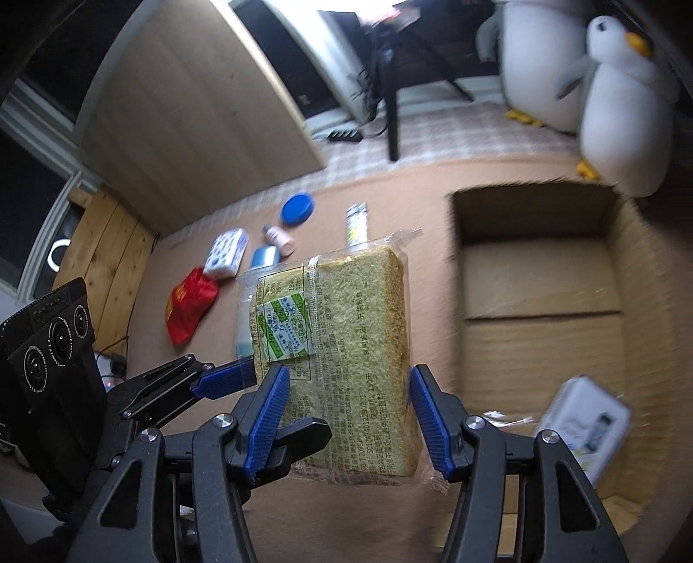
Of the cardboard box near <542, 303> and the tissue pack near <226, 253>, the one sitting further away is the tissue pack.
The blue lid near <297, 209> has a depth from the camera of three hundred fifty millimetres.
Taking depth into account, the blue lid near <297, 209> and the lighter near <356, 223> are one hundred five millimetres apart.
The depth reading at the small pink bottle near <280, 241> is three hundred twenty-nine millimetres.
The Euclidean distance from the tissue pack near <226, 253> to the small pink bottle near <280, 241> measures ninety-five millimetres.
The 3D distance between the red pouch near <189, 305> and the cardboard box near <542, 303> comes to four hundred thirty-five millimetres.
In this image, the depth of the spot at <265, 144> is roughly three hundred fifty-six millimetres.
